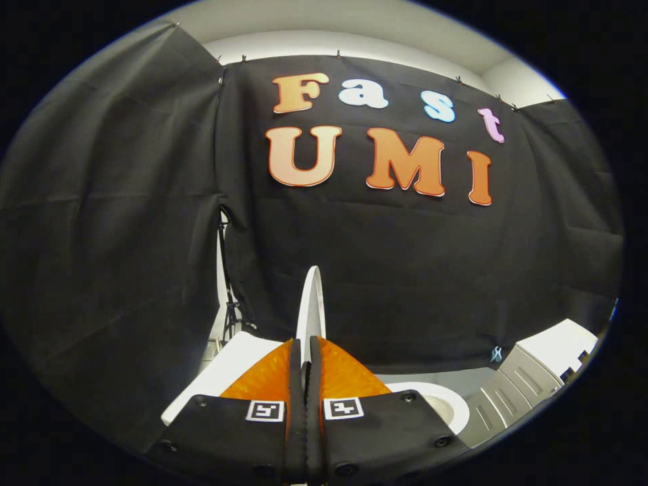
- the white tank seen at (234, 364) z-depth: 42.1 centimeters
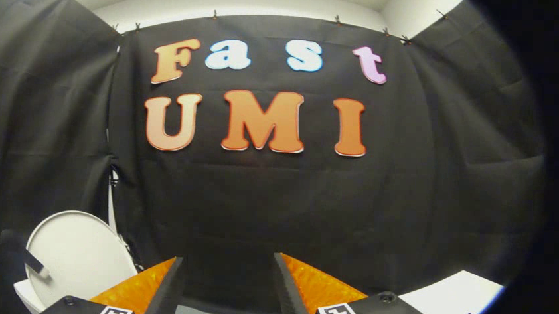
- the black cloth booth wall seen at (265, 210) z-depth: 107.0 centimeters
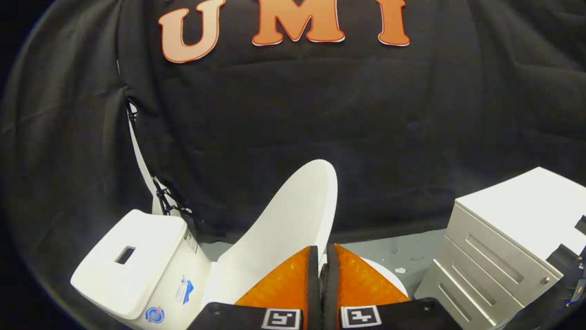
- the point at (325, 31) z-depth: 79.6 centimeters
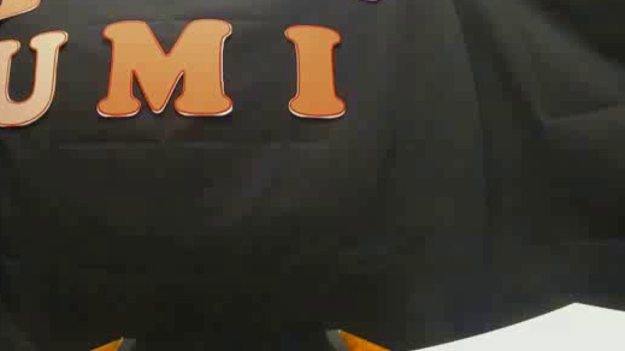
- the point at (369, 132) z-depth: 121.3 centimeters
